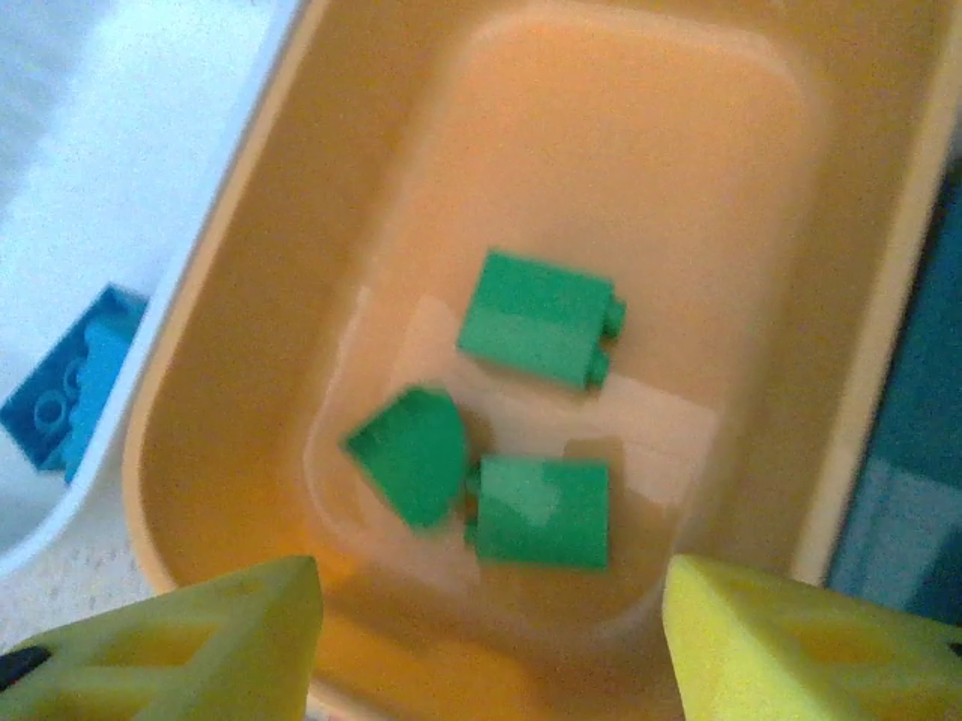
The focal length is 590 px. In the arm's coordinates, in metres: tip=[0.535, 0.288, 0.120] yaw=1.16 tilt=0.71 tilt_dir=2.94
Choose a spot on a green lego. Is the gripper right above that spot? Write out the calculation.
Green lego: at (538, 316)
Where the gripper would land: (540, 550)
Gap right in the picture: about 0.003 m
Gap up in the picture: about 0.066 m
Picture right, in the arm's axes = (cos(yaw), sin(yaw)) = (cos(1.16), sin(1.16)) = (0.399, 0.917)
Picture up, in the arm's axes = (-sin(yaw), cos(yaw)) = (-0.917, 0.399)
Move = gap right * picture right + gap up * picture up = 0.003 * (0.399, 0.917) + 0.066 * (-0.917, 0.399) = (-0.059, 0.029) m
Target = tip + move = (0.535, 0.288) + (-0.059, 0.029) = (0.476, 0.317) m
Length of the move = sqrt((-0.059)^2 + 0.029^2) = 0.066 m
Lined up (within 0.02 m)? 0.066 >= 0.02, so no
